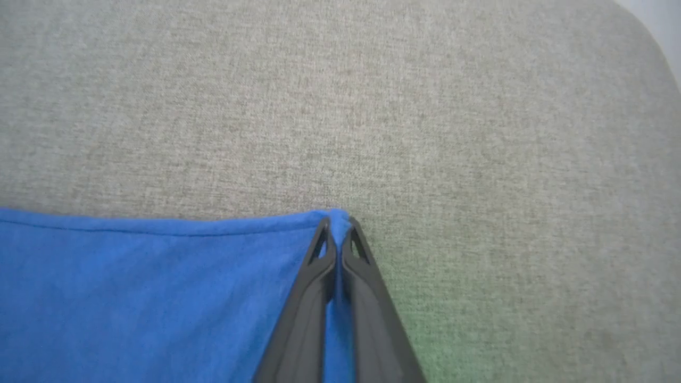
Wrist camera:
Query: Which is nearer to us in this shot, the spot at (180, 120) or the spot at (537, 78)?
Result: spot at (180, 120)
Query: Which is nearer to us in this shot, the spot at (579, 89) or the spot at (245, 96)?
Result: spot at (245, 96)
Query: Which is nearer to us in this shot, the spot at (210, 200) or the spot at (509, 102)?
Result: spot at (210, 200)
Query: At what distance from the camera does the spot at (395, 80) appear? Give it in metres. Just the number.
Result: 0.136
Query: What's the as-the-crow-flies distance from the spot at (395, 80) to the spot at (509, 102)? Give it in metres. Just the number.
Result: 0.064
